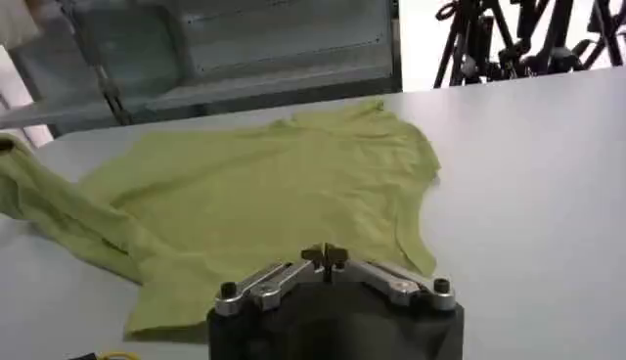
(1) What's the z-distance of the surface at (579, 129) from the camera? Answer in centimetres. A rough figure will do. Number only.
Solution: 35
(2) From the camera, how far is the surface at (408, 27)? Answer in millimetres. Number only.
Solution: 1253
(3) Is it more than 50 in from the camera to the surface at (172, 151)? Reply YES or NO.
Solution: NO.
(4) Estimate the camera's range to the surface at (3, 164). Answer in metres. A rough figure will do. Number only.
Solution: 0.34
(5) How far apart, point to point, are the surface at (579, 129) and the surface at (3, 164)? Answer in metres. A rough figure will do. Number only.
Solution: 0.62
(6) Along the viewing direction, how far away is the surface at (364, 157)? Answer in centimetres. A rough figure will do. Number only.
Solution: 38
